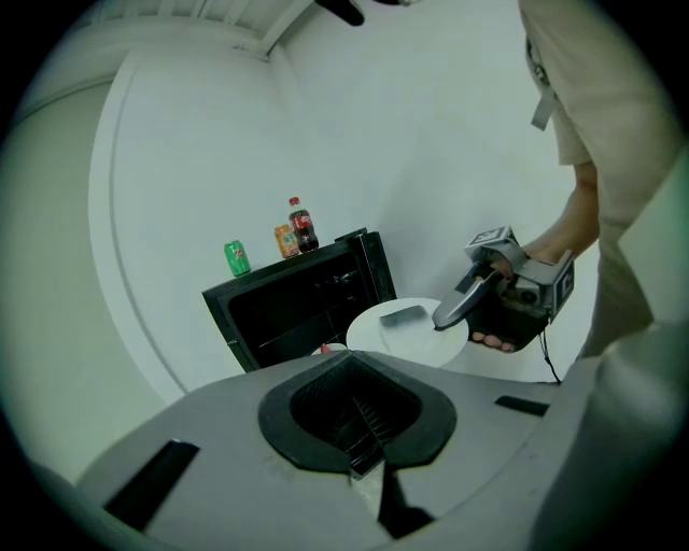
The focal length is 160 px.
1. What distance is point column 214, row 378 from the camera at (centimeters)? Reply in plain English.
The range from the camera to point column 214, row 378 is 45.7 centimeters.
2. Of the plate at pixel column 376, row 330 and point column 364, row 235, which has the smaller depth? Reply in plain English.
Between the plate at pixel column 376, row 330 and point column 364, row 235, the one more in the foreground is the plate at pixel column 376, row 330.
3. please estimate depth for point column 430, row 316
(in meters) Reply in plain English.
From the viewpoint of this photo, point column 430, row 316 is 0.194 meters away.
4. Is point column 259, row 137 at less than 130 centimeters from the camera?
yes
